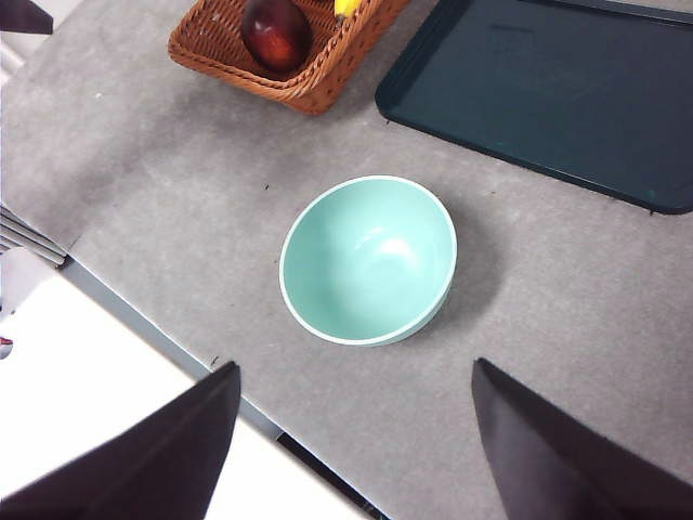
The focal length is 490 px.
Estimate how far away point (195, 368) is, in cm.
38.8
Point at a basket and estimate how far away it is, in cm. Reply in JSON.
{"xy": [313, 88], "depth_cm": 39.5}
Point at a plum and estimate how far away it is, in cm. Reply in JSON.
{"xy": [276, 34], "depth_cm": 43.8}
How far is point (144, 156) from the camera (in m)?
0.506
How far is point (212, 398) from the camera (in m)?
0.102
